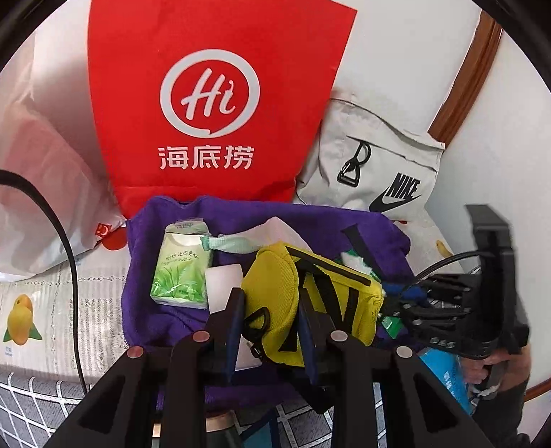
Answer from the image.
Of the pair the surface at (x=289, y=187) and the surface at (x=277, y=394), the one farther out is the surface at (x=289, y=187).
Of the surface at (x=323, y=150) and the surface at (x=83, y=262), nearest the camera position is the surface at (x=83, y=262).
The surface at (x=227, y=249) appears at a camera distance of 182 mm.
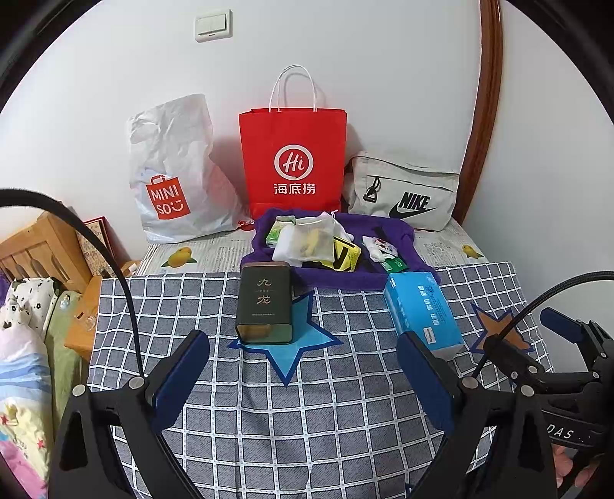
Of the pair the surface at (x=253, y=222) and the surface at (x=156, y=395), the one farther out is the surface at (x=253, y=222).
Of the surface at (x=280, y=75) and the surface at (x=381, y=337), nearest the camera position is the surface at (x=381, y=337).
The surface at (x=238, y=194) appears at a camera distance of 552 mm.
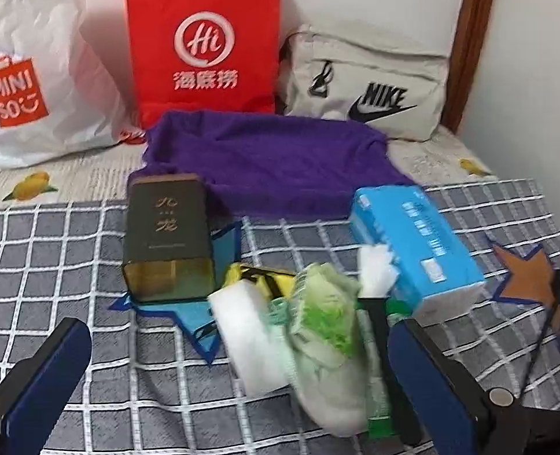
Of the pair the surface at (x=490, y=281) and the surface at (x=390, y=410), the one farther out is the surface at (x=490, y=281).
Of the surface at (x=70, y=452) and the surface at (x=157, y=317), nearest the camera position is the surface at (x=70, y=452).
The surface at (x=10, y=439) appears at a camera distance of 50 mm.
